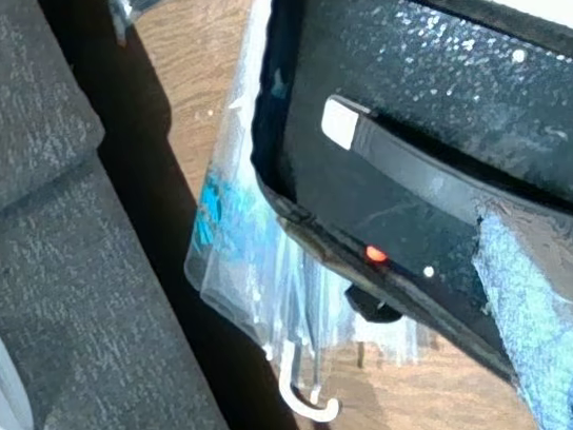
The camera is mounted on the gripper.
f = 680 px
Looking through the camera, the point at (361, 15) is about 41.4 centimetres away.
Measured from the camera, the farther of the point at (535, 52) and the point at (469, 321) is the point at (469, 321).
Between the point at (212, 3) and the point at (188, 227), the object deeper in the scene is the point at (188, 227).
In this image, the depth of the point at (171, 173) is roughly 84.3 centimetres.
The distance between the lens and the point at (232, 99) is 71.8 centimetres.
